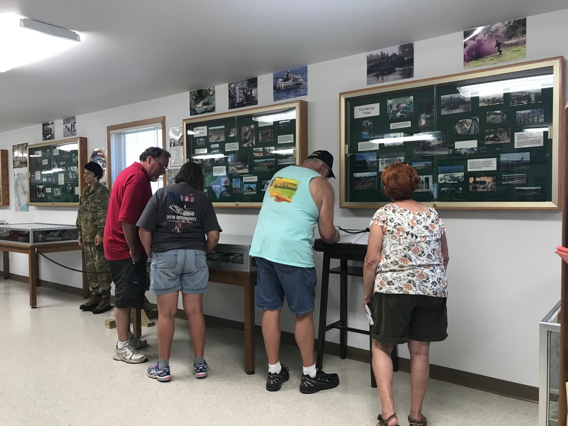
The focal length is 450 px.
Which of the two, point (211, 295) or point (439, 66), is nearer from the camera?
point (439, 66)

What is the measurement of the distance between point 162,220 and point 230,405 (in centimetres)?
124

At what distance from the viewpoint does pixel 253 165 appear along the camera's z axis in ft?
13.1

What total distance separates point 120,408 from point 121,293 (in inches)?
37.8

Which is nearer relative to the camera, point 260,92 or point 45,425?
point 45,425

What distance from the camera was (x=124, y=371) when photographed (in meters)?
3.20

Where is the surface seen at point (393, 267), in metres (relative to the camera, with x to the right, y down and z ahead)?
(0.54, 0.27, 2.20)

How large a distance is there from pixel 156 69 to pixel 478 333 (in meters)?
3.17

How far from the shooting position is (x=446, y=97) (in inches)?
116

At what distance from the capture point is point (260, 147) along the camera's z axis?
392 centimetres

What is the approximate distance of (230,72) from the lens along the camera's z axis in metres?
3.84

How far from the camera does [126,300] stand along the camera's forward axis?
133 inches

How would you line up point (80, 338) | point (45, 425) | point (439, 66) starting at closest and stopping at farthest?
1. point (45, 425)
2. point (439, 66)
3. point (80, 338)

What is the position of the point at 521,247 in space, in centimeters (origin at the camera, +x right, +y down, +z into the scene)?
(147, 22, 276)

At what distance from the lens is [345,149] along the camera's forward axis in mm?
3381

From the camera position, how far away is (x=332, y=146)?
353 centimetres

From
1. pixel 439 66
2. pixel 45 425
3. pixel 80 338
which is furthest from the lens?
pixel 80 338

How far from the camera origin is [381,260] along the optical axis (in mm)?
2252

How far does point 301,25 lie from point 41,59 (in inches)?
79.9

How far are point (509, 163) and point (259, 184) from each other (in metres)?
2.02

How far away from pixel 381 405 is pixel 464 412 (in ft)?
1.84

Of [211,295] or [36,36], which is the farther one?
[211,295]

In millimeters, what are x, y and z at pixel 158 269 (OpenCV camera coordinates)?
(-832, 374, 2943)
